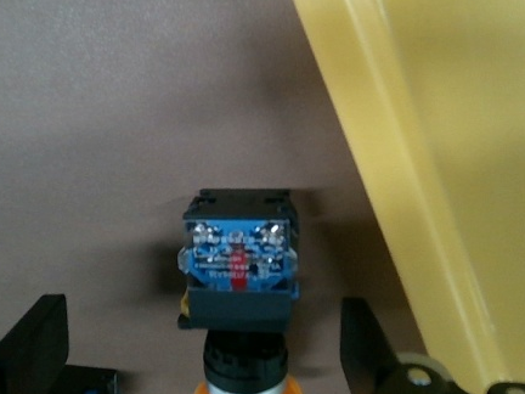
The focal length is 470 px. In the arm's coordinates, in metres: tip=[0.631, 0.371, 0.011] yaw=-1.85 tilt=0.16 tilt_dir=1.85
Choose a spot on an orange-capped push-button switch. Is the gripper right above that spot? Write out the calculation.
Orange-capped push-button switch: pixel (237, 331)
Going straight down, the gripper lands at: (209, 308)
Error right in the image ≈ 0.011 m
Error up in the image ≈ -0.002 m
Image right, in the arm's axes = (cos(yaw), sin(yaw)) = (cos(-1.85), sin(-1.85)) = (-0.276, -0.961)
Image up, in the arm's axes = (-sin(yaw), cos(yaw)) = (0.961, -0.276)
Move = error right * image right + error up * image up = 0.011 * (-0.276, -0.961) + (-0.002) * (0.961, -0.276) = (-0.005, -0.010) m
Goal = tip + move = (0.631, 0.371) + (-0.005, -0.010) = (0.626, 0.361) m
Length of the move = sqrt((-0.005)^2 + (-0.010)^2) = 0.011 m
Lined up (within 0.02 m)? 0.011 < 0.02, so yes
